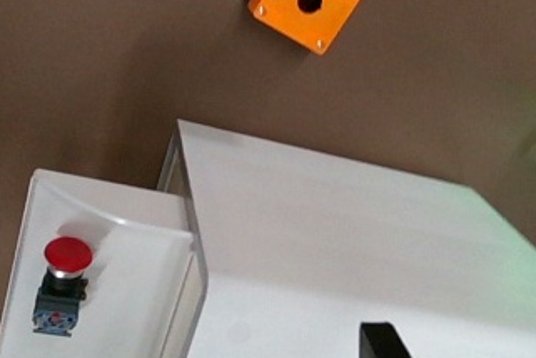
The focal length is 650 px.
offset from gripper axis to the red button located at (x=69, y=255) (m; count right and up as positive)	-0.10, -0.10
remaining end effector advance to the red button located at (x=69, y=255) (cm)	34
